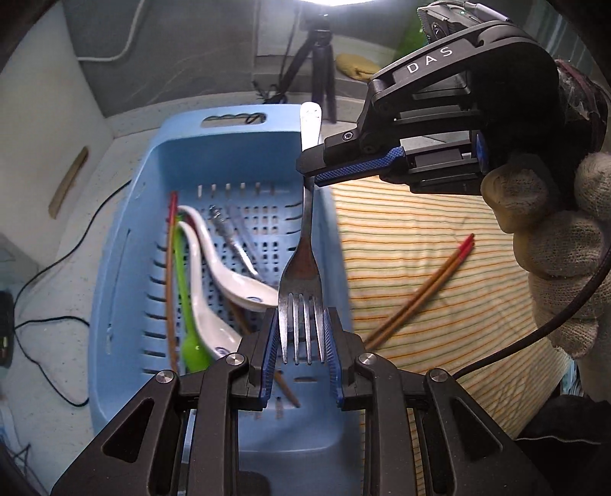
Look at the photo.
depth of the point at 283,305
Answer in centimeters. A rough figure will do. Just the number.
12
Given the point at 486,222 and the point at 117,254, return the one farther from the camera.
point at 486,222
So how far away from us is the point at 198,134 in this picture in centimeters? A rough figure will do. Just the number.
20
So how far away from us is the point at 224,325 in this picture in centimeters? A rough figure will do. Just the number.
19
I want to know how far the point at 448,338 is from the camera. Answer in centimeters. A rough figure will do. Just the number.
19
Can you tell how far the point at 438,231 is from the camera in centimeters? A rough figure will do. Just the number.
25
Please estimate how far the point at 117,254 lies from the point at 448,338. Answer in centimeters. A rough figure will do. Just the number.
31
